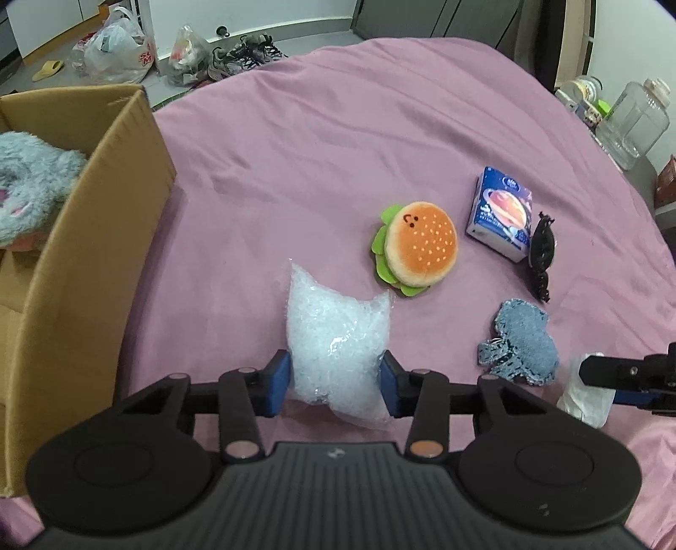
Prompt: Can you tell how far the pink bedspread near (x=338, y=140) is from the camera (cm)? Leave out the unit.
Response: 22.8

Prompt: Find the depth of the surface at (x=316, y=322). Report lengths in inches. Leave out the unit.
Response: 5.6

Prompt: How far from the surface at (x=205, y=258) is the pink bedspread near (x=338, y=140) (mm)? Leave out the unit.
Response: 134

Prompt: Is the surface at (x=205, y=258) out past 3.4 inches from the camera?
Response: yes

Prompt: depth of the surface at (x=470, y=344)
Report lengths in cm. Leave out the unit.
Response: 18.7

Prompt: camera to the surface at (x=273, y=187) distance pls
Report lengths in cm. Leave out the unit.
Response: 20.7

